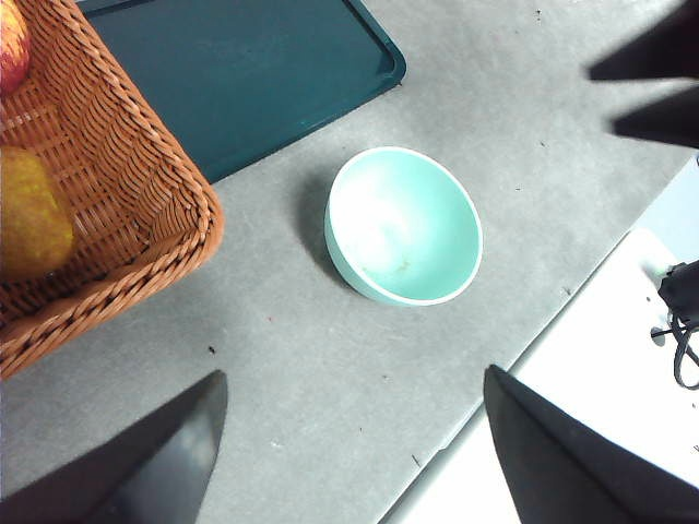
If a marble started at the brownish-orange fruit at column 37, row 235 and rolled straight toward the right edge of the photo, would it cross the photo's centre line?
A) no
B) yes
B) yes

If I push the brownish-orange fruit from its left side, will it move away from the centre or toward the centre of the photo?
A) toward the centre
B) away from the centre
A) toward the centre

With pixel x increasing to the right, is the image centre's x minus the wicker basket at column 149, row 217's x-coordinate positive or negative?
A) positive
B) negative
A) positive

